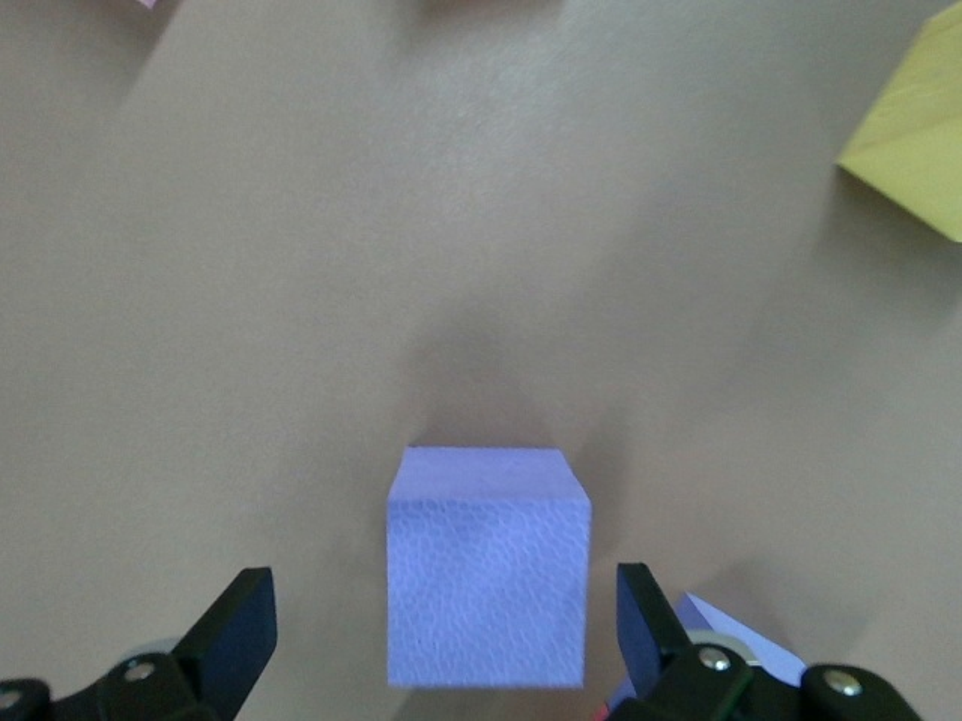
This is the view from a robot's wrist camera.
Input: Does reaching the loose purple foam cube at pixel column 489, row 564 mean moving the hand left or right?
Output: right
